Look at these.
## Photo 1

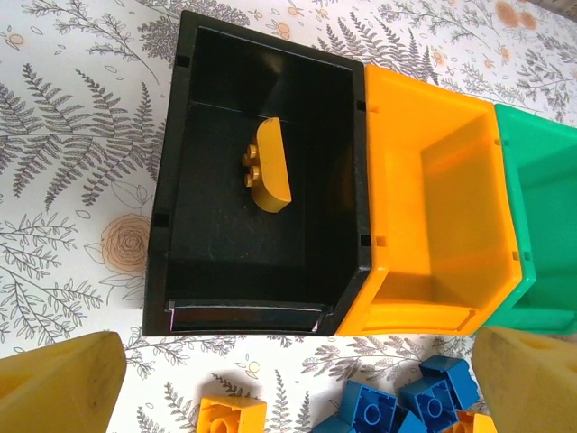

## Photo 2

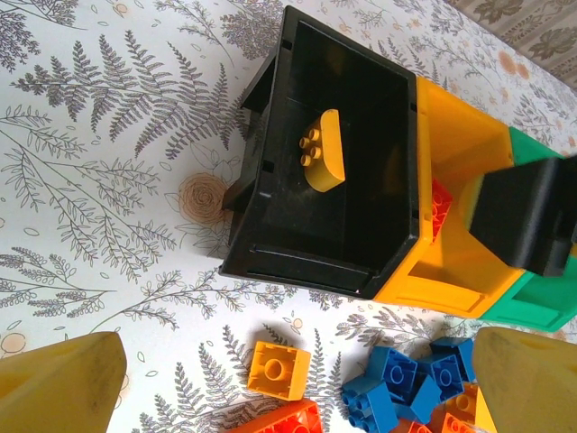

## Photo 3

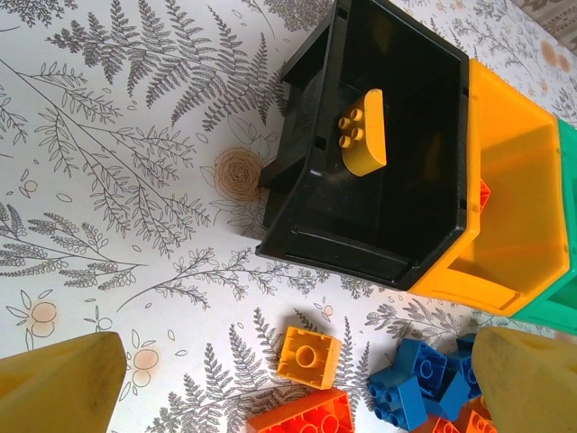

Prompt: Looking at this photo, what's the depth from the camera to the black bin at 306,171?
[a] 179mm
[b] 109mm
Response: a

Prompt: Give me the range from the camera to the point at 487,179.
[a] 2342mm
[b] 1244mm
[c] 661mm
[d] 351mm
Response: d

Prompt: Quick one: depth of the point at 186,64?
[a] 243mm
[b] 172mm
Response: a

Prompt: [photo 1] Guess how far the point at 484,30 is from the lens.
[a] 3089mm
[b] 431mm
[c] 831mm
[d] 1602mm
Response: b

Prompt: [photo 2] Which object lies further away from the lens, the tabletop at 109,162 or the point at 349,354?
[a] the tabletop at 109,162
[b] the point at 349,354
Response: b

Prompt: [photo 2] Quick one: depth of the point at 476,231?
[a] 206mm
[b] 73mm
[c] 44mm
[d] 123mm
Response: a

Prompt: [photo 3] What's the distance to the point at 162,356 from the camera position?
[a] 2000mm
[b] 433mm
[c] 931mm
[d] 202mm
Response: d

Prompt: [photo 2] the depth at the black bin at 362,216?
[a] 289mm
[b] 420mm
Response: a

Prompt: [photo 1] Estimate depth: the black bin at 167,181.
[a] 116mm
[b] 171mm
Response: b

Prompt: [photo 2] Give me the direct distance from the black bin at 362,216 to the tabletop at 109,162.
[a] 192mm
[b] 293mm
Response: a

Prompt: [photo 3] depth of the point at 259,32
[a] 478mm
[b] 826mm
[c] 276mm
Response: c

